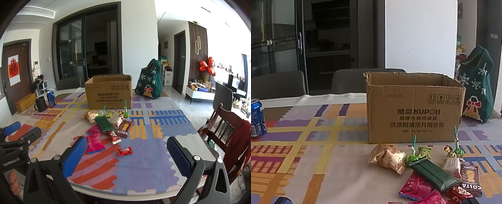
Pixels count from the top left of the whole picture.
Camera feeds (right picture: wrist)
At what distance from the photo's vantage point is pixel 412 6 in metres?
1.48

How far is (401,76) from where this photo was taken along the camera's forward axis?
0.57m

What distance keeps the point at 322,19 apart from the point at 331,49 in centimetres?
65.0

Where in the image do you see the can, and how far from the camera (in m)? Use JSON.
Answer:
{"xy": [254, 118], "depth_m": 0.499}

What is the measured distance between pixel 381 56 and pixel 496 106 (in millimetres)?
2044

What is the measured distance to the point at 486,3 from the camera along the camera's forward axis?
2941 mm

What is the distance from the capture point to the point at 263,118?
20.87 inches

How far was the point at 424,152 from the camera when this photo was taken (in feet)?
1.37

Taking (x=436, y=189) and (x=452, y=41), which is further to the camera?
(x=452, y=41)

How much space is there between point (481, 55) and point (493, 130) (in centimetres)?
25.3

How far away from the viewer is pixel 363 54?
5.941 feet

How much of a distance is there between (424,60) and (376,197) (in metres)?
1.46

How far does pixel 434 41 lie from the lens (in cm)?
156.5

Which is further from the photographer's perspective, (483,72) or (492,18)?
(492,18)

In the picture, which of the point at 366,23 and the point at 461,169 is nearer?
the point at 461,169

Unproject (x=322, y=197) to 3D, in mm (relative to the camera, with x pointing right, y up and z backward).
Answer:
(-93, -159, -303)

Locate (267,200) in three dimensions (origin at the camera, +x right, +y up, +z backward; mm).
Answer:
(-195, -165, -284)

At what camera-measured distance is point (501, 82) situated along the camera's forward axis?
8.176 feet
